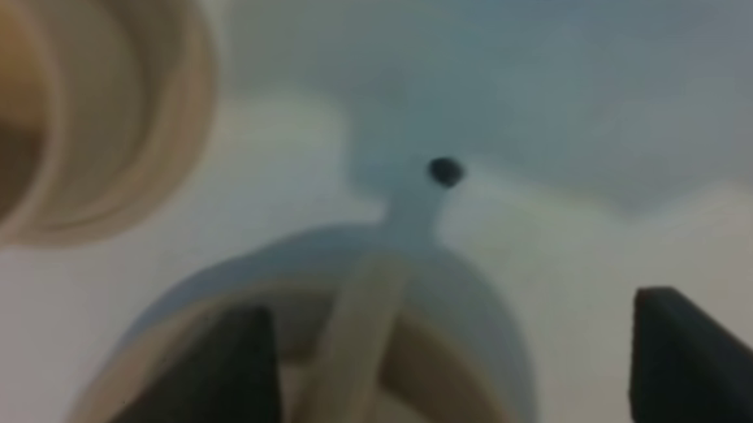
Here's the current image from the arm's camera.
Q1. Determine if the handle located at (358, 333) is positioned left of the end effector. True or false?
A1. True

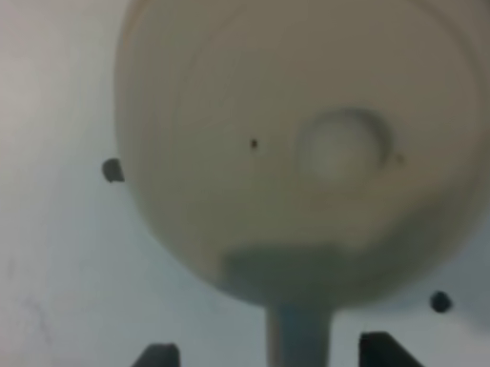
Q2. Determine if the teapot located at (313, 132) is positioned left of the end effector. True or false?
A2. False

